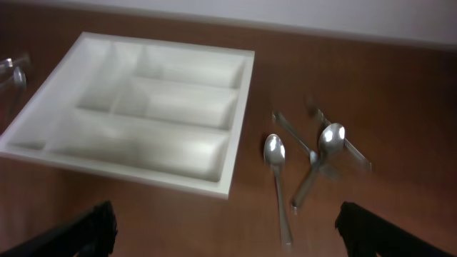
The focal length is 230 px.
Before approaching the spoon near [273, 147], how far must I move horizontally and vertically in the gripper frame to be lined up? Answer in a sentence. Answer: The sideways and vertical offset from the gripper's axis to the spoon near [273, 147] is 86 mm right and 142 mm down.
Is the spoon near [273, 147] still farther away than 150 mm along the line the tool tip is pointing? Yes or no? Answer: Yes
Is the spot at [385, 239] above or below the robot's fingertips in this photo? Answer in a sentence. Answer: In the photo, the spot at [385, 239] is below the robot's fingertips.
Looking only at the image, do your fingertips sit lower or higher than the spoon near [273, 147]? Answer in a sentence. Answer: In the image, the fingertips appear lower than the spoon near [273, 147].
